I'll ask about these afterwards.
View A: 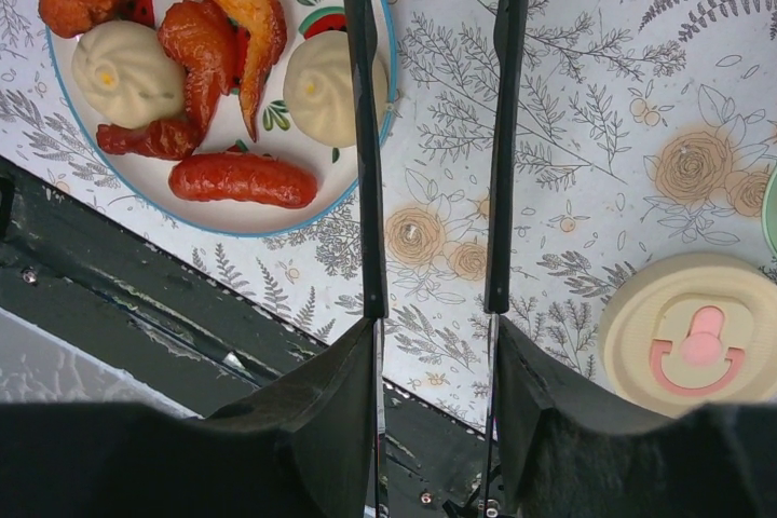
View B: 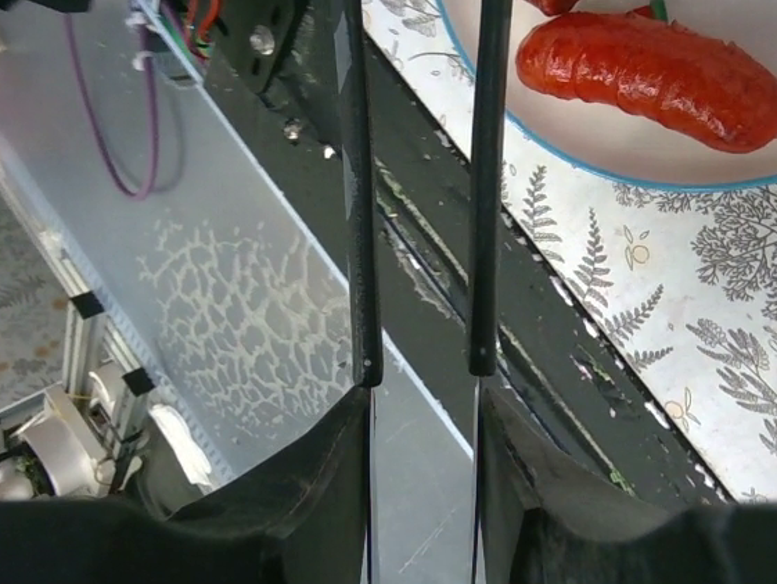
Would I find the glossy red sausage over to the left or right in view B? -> Right
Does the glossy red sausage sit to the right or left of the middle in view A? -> Left
